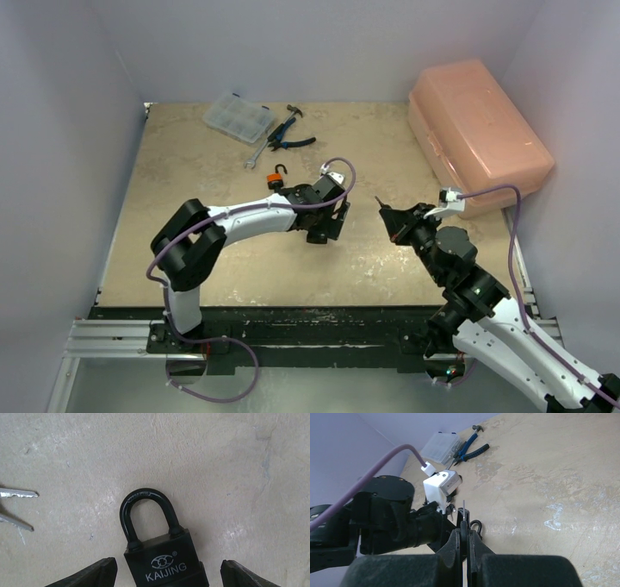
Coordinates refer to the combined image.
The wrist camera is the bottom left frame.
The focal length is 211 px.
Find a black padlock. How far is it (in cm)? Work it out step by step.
Location: (167, 569)
Opposite edges: (124, 555), (190, 534)
Apparent span = sqrt((190 - 124)^2 + (555 - 534)^2) = 69 px
Actual span ≈ 5.1 cm
Depth = focal length * actual span / apparent span = 211 * 5.1 / 69 = 15.6 cm
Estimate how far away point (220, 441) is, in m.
0.158
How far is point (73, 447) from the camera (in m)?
0.154
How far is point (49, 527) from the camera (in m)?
0.169
